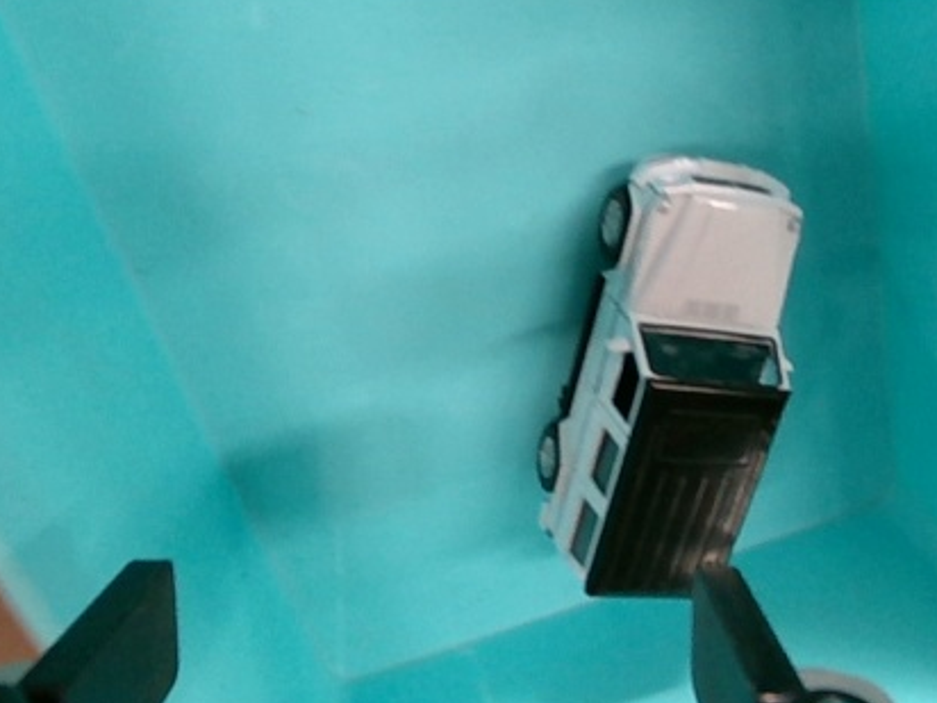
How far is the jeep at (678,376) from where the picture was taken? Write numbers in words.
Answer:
Twenty-three centimetres
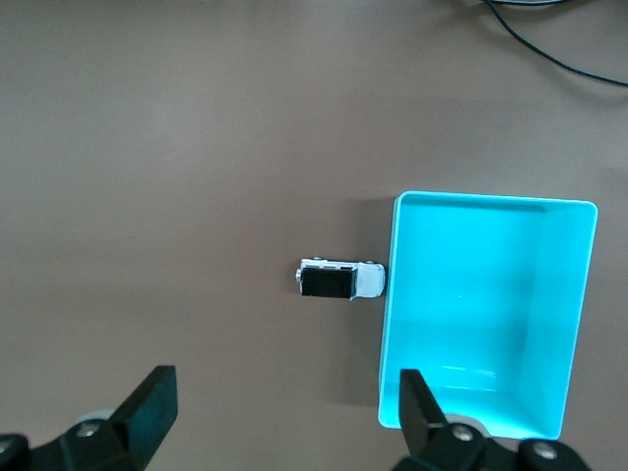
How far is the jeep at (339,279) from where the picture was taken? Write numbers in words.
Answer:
Fifty-four centimetres
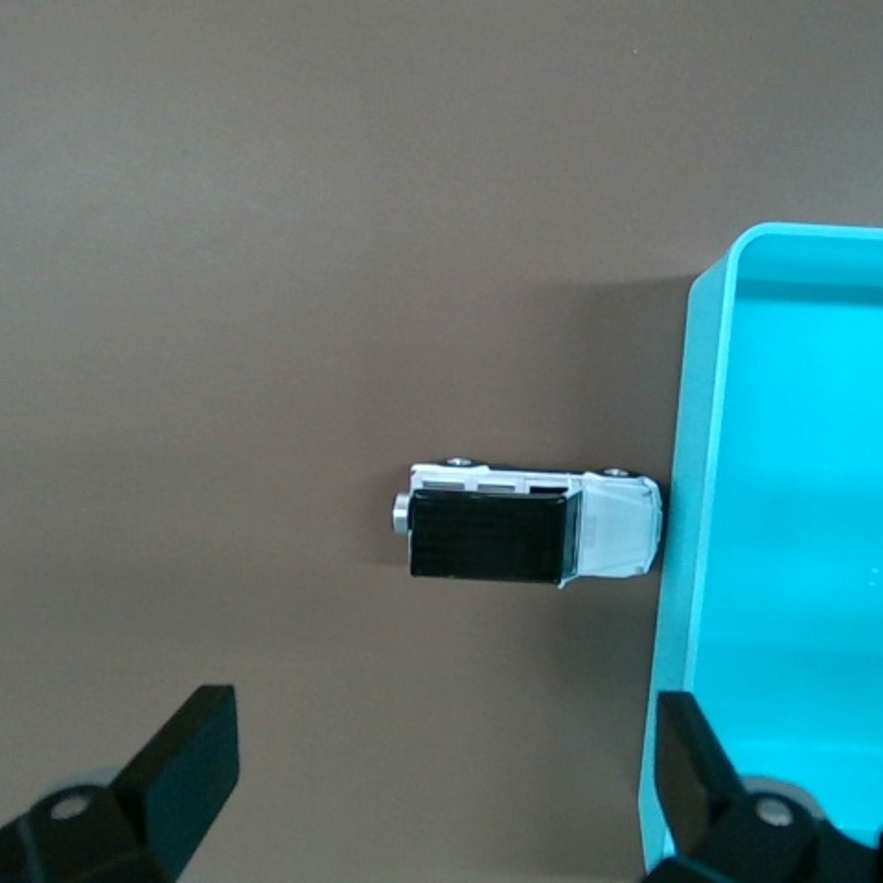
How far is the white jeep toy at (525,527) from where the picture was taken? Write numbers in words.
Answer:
Thirty-two centimetres
